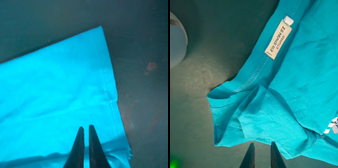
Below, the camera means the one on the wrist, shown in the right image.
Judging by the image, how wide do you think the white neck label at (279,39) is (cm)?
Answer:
1.6
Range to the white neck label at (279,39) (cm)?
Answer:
11.4
